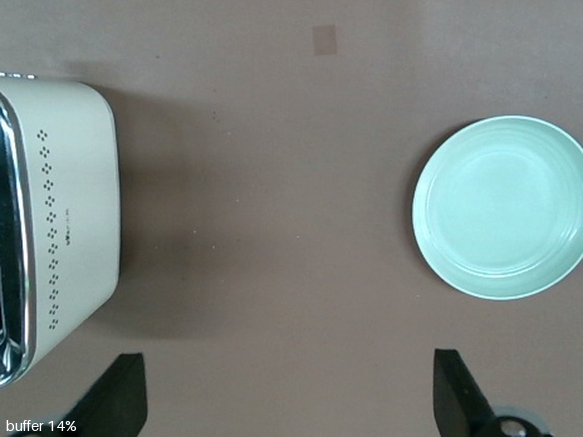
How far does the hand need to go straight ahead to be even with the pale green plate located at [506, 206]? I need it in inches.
14.3
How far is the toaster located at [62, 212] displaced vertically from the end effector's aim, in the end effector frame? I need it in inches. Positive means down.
-0.5
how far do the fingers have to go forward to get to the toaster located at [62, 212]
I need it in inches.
9.5
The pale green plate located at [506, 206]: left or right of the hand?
right
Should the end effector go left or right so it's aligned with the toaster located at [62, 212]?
left
